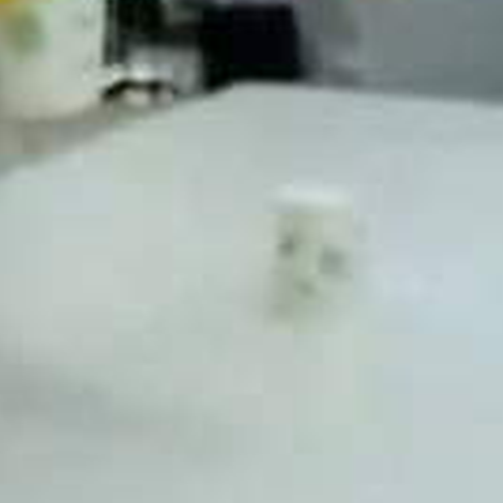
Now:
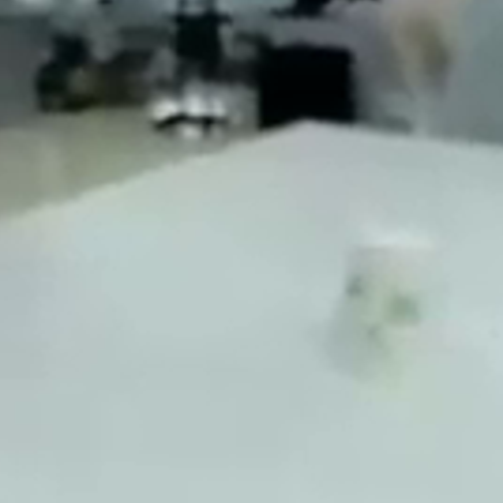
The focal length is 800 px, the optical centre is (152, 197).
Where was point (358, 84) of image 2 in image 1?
[302, 41]
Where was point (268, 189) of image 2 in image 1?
[210, 152]
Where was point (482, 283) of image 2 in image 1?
[424, 234]
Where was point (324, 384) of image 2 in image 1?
[270, 342]
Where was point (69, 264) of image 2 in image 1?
[17, 239]
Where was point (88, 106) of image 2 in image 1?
hidden
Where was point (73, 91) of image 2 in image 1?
hidden
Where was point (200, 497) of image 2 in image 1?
[154, 458]
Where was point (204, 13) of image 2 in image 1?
out of view
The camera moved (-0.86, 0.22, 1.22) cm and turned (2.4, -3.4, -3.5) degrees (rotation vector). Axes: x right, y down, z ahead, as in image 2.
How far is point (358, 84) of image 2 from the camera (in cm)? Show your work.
Match in image 1: (302, 41)
Lens distortion: too large to triangulate
Depth ≈ 430.9 cm
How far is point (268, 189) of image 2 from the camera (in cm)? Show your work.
Match in image 1: (210, 152)
Lens distortion: small
Corrected for the turn = (210, 152) rotated by (-2.4, 3.4, 3.5) degrees = (259, 190)
Disparity in x = 259 - 268 = -9 px, too small to triangulate
Depth ≈ 90.3 cm
